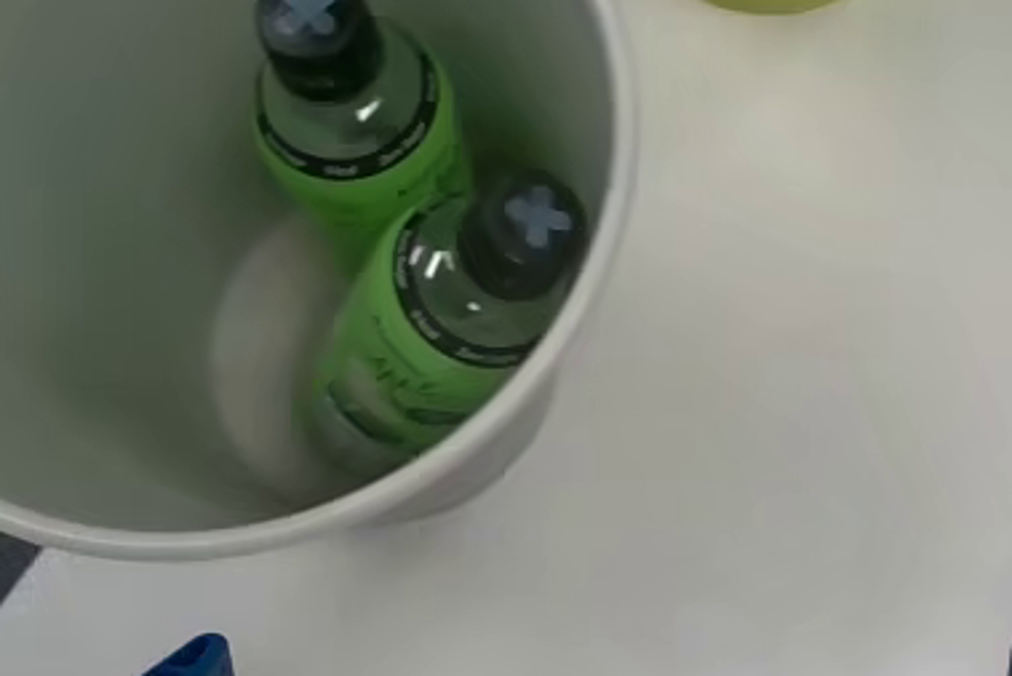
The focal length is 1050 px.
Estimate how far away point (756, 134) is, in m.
0.503
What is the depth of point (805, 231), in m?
0.493
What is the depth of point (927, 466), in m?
0.468
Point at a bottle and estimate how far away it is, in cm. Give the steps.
Pixel: (351, 118)
Endpoints: (264, 157), (424, 50)
Apparent span = √((424 − 264)² + (157 − 50)²) = 192 px
Actual span ≈ 6.0 cm
Depth = focal length × actual span / apparent span = 1050 × 6.0 / 192 = 32.8 cm
